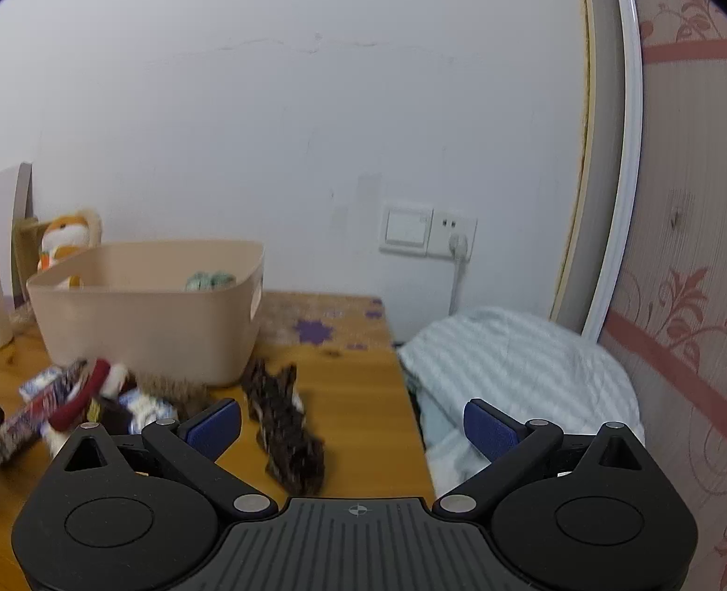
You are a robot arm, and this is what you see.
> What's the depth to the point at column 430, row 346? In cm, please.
48.3 cm.
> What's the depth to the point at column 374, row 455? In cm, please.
28.4 cm.
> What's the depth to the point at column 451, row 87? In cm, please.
52.2 cm.
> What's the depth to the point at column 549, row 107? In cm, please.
53.6 cm.
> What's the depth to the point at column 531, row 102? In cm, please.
53.3 cm.
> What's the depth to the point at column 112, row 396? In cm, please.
26.4 cm.
